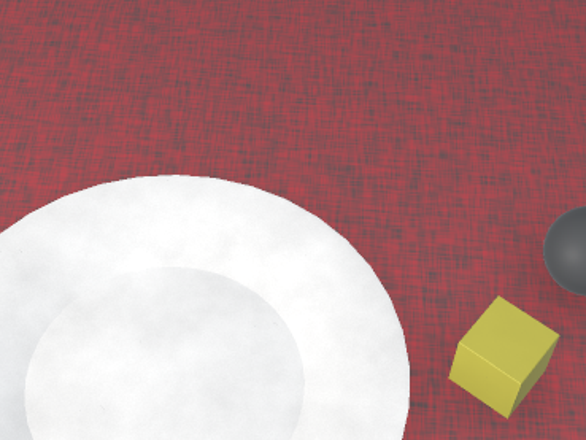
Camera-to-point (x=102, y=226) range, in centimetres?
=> 64.0 cm
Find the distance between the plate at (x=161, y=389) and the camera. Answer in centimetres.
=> 59.0 cm
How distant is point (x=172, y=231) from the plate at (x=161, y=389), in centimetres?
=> 9.7 cm
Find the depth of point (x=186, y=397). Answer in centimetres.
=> 58.8 cm
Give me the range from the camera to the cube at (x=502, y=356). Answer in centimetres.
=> 57.0 cm
